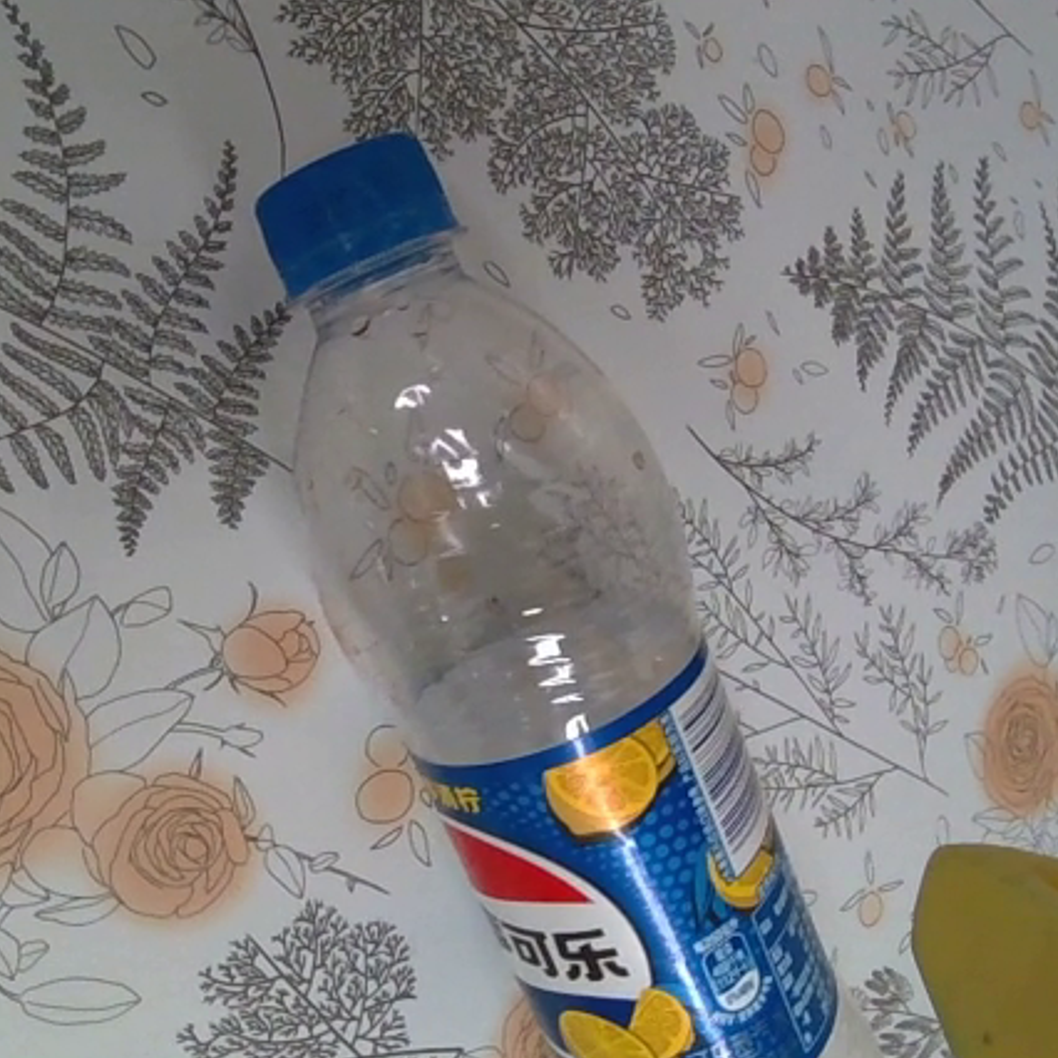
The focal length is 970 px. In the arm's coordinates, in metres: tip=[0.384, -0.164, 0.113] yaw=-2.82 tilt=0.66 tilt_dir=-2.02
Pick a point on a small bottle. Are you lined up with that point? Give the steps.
Small bottle: at (488, 495)
Going straight down, the gripper lands at: (185, 734)
Error right in the picture ≈ 0.037 m
Error up in the picture ≈ 0.041 m
Picture right, in the arm's axes = (cos(yaw), sin(yaw)) = (cos(-2.82), sin(-2.82)) = (-0.949, -0.316)
Picture up, in the arm's axes = (-sin(yaw), cos(yaw)) = (0.316, -0.949)
Move = error right × picture right + error up × picture up = 0.037 × (-0.949, -0.316) + 0.041 × (0.316, -0.949) = (-0.022, -0.051) m
New position = tip + move = (0.384, -0.164) + (-0.022, -0.051) = (0.362, -0.215) m
Length of the move = √((-0.022)² + (-0.051)²) = 0.056 m
Lined up (within 0.02 m)? 0.056 ≥ 0.02, so no
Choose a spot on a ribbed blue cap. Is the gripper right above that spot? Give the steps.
Ribbed blue cap: at (371, 197)
Going straight down, the gripper lands at: (185, 734)
Error right in the picture ≈ 0.019 m
Error up in the picture ≈ 0.088 m
Picture right, in the arm's axes = (cos(yaw), sin(yaw)) = (cos(-2.82), sin(-2.82)) = (-0.949, -0.316)
Picture up, in the arm's axes = (-sin(yaw), cos(yaw)) = (0.316, -0.949)
Move = error right × picture right + error up × picture up = 0.019 × (-0.949, -0.316) + 0.088 × (0.316, -0.949) = (0.010, -0.090) m
New position = tip + move = (0.384, -0.164) + (0.010, -0.090) = (0.394, -0.254) m
Length of the move = √(0.010² + (-0.090)²) = 0.091 m
Lined up (within 0.02 m)? 0.091 ≥ 0.02, so no
